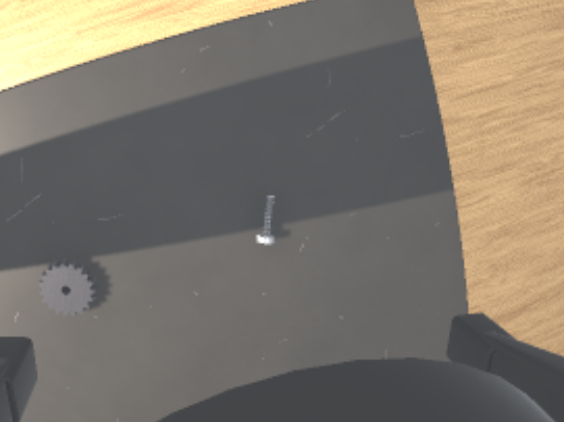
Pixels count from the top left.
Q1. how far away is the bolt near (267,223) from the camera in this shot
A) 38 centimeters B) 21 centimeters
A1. A

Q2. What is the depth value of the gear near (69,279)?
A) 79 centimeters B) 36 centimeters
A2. B

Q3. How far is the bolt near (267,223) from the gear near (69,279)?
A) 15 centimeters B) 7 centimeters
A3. A

